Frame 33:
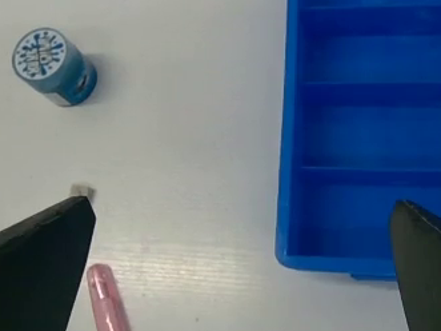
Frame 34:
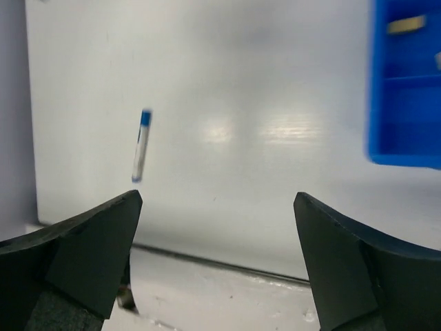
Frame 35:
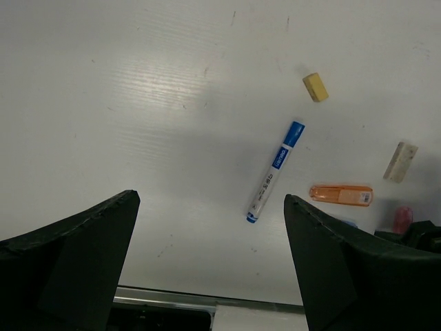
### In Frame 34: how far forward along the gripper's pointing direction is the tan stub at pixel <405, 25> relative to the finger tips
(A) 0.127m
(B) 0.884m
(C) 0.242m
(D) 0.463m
C

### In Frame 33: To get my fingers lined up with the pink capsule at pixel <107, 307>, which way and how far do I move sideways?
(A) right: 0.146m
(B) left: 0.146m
B

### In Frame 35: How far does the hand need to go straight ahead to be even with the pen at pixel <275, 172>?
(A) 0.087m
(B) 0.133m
B

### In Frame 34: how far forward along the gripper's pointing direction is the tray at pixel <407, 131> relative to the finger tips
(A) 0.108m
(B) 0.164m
B

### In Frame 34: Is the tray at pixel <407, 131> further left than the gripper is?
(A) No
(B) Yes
A

